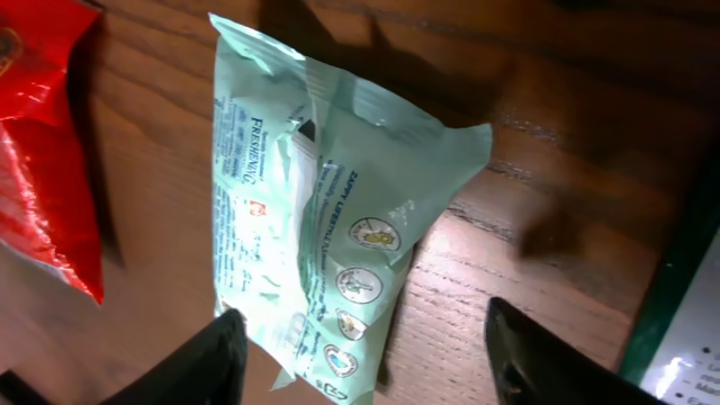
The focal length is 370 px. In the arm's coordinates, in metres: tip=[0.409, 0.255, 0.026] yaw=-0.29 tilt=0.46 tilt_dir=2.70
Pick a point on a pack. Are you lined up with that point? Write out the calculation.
Pack: pixel (327, 226)
Spot straight below the gripper: (370, 314)
Gap right in the image: about -0.009 m
Gap up in the image: about 0.028 m
Image right, in the arm's axes = (cos(yaw), sin(yaw)) = (cos(-0.29), sin(-0.29)) = (0.958, -0.286)
Image up, in the arm's axes = (-sin(yaw), cos(yaw)) = (0.286, 0.958)
Move = gap right * image right + gap up * image up = -0.009 * (0.958, -0.286) + 0.028 * (0.286, 0.958) = (-0.001, 0.029) m
Target = tip + move = (0.409, 0.255) + (-0.001, 0.029) = (0.408, 0.284) m
Distance to move = sqrt((-0.001)^2 + 0.029^2) = 0.029 m
Lined up (within 0.02 m)? 0.029 >= 0.02, so no
